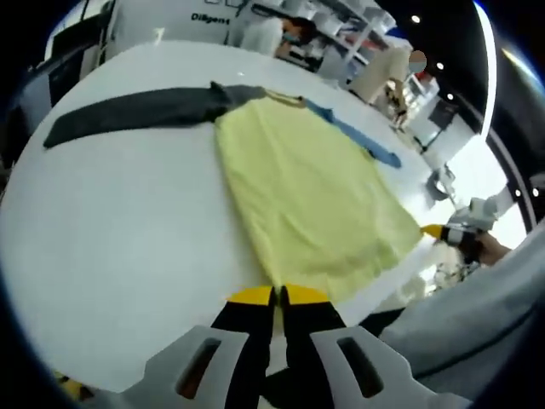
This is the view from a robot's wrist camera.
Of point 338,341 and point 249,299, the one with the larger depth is point 249,299.
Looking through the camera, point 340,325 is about 6 cm away.
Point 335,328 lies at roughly 6 cm from the camera.
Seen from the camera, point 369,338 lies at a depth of 5 cm.
